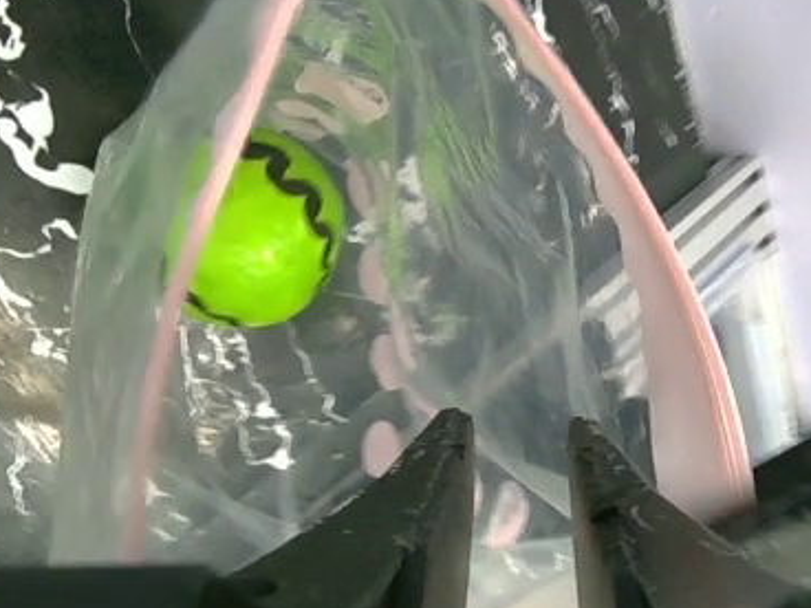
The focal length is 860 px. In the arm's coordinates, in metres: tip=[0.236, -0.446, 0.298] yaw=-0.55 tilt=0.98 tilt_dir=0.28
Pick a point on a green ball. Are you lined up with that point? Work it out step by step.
Green ball: pixel (272, 254)
Going straight down, the gripper lands at: (30, 253)
Offset right in the image ≈ 0.061 m
Offset up in the image ≈ 0.004 m
Image right, in the arm's axes = (cos(yaw), sin(yaw)) = (cos(-0.55), sin(-0.55)) = (0.853, -0.523)
Image up, in the arm's axes = (-sin(yaw), cos(yaw)) = (0.523, 0.853)
Move = offset right × image right + offset up × image up = 0.061 × (0.853, -0.523) + 0.004 × (0.523, 0.853) = (0.054, -0.028) m
Target = tip + move = (0.236, -0.446) + (0.054, -0.028) = (0.290, -0.474) m
Length of the move = √(0.054² + (-0.028)²) = 0.061 m
Lined up (within 0.02 m)? 0.061 ≥ 0.02, so no
